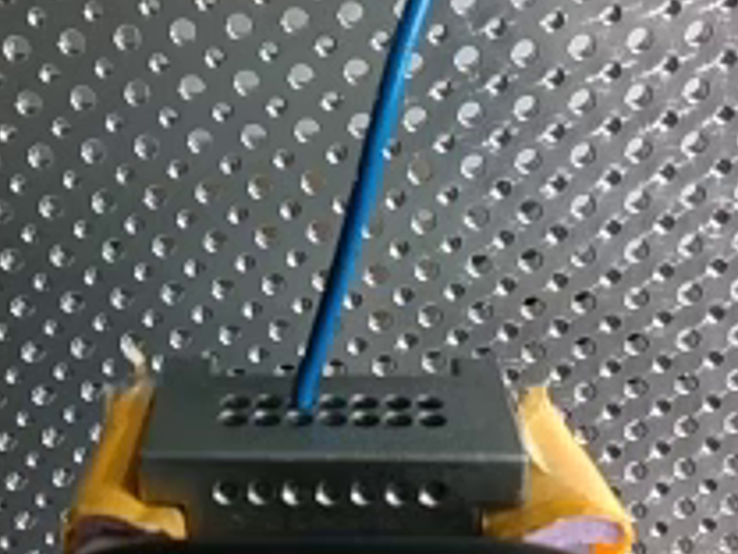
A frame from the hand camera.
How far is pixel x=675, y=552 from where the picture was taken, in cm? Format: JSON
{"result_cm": 47.2}
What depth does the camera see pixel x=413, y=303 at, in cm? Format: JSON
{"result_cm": 42.1}
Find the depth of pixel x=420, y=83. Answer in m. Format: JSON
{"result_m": 0.386}
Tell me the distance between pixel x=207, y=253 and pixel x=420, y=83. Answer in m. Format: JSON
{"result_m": 0.104}
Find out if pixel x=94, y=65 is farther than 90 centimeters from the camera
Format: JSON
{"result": false}
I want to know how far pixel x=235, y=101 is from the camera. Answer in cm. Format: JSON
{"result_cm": 38.6}
